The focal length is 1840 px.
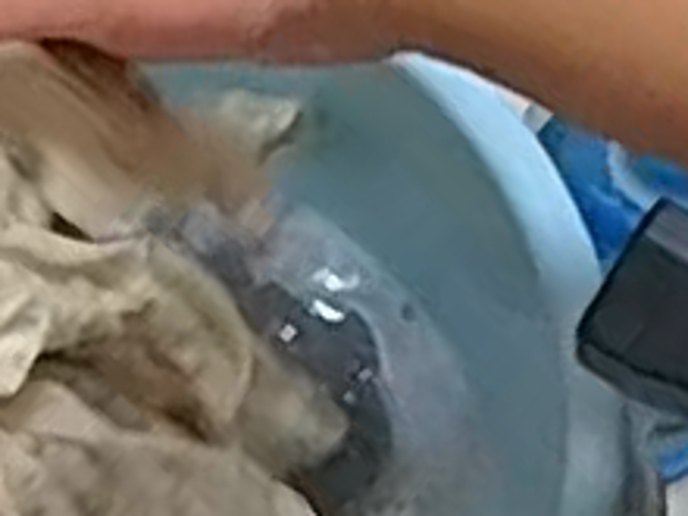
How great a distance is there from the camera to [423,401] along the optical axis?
24.63 inches

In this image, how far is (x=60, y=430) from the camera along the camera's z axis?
0.352 m

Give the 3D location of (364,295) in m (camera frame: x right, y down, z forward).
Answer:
(0.007, 0.013, 0.636)

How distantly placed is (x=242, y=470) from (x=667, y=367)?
0.528ft

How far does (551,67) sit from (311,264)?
0.294 m

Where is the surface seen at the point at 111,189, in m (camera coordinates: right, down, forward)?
(-0.049, -0.014, 0.387)

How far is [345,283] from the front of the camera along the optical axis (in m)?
0.637

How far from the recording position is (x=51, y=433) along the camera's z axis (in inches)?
13.75

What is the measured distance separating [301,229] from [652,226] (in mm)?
313

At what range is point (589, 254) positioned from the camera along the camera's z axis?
1.671 feet

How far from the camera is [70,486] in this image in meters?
0.357

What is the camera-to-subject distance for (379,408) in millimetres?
627

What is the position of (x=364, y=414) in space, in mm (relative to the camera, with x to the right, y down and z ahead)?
(7, 53, 627)

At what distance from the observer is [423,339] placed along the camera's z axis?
0.632m

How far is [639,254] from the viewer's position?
34.0 cm
